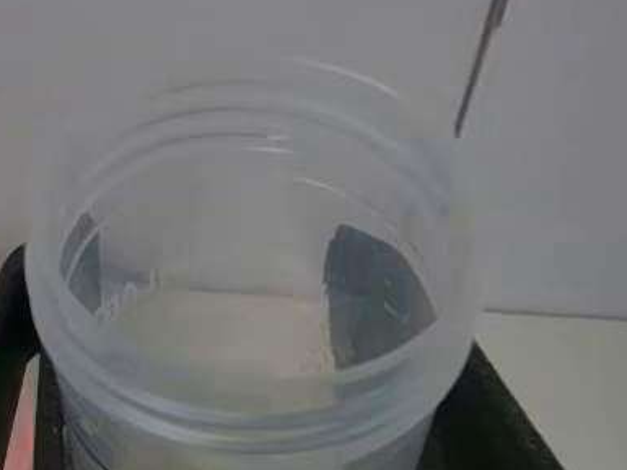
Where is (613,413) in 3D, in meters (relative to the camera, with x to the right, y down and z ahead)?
(0.125, 0.078, 0.476)

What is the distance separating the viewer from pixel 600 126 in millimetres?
430

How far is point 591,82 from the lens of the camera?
1.362 feet

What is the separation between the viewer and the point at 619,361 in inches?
19.56

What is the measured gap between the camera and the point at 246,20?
0.385 metres

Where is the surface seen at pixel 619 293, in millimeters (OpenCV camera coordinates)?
(134, 27, 504)

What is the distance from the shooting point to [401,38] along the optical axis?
0.395 m

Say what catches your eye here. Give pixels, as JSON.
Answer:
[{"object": "yellow tube", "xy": [243, 404]}]

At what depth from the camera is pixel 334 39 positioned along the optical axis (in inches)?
15.49

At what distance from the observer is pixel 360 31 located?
392mm

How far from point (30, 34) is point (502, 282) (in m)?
0.239

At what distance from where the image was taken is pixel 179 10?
14.91 inches
